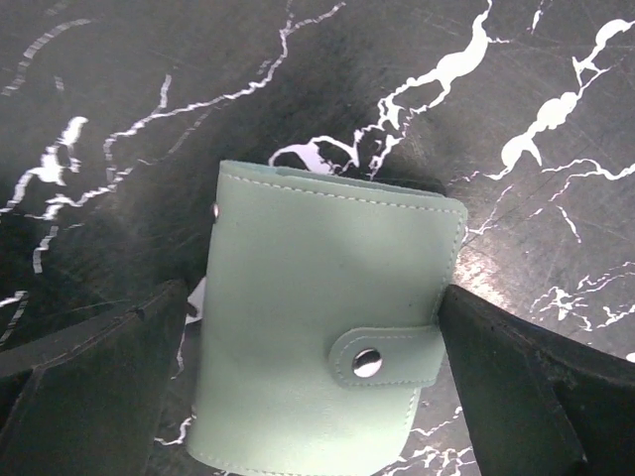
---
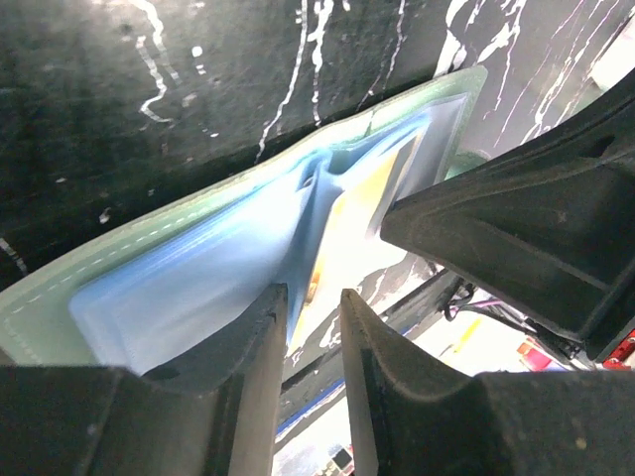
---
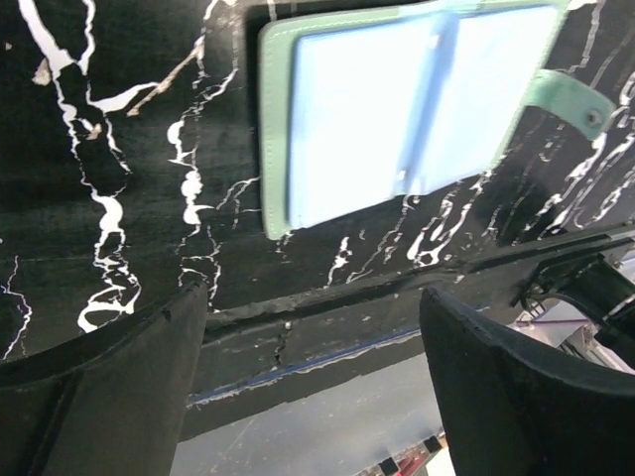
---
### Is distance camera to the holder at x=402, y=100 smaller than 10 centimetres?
no

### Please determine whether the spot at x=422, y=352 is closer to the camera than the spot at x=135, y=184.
no

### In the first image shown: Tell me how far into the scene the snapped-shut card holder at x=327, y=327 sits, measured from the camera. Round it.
Looks like 13 centimetres.

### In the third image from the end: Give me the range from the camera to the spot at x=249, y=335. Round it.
The spot at x=249, y=335 sits about 13 centimetres away.

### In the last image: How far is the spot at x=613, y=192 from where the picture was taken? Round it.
41 centimetres or so.

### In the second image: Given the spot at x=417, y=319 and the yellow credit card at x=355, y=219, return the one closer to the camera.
The nearer one is the yellow credit card at x=355, y=219.

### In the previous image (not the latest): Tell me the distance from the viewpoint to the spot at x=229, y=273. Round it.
It's about 12 centimetres away.

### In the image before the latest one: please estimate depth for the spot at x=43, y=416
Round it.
Roughly 3 centimetres from the viewpoint.

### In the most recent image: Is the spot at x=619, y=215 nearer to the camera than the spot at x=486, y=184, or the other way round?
Looks like the spot at x=486, y=184.

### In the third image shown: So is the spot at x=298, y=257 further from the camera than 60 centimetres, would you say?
no

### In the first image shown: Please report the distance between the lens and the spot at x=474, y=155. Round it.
About 14 centimetres.

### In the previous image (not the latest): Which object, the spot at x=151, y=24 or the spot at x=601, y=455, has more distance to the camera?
The spot at x=151, y=24, by depth.

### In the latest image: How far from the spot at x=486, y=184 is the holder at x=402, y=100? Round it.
Close to 13 centimetres.

